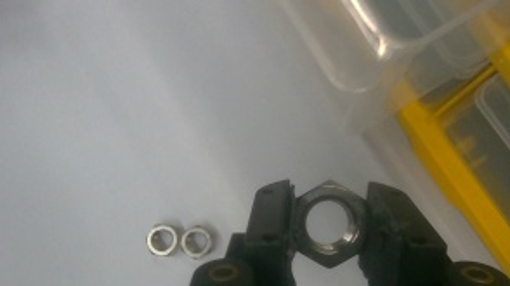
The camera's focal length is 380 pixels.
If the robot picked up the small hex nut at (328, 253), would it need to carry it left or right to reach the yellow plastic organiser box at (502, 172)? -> right
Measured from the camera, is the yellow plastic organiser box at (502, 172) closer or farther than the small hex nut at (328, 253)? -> farther
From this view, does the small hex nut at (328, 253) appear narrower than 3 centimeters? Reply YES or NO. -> YES
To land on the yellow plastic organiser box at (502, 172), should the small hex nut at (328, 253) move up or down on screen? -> up
